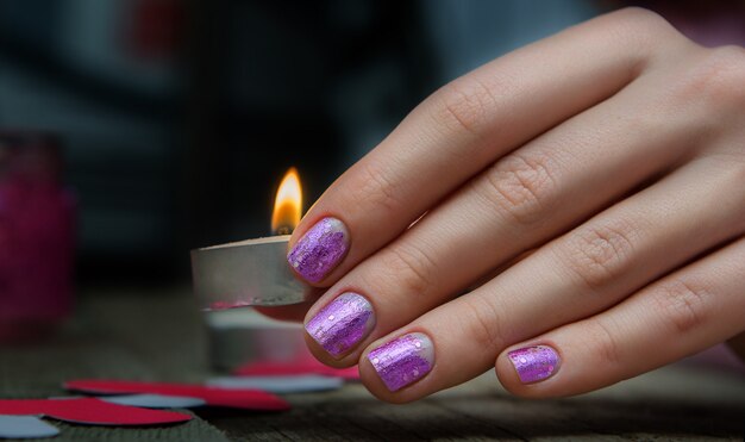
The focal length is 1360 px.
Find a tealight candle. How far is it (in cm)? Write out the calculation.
Location: (254, 262)
Opposite edges: (211, 309), (301, 192)
Span in the image = √((301 - 211)² + (309 - 192)²) = 148 px
True span ≈ 3.5 cm
Depth = focal length · true span / span in the image = 1360 · 3.5 / 148 = 32.2 cm
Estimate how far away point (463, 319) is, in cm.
33.3
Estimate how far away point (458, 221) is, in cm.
33.8
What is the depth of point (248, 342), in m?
0.441
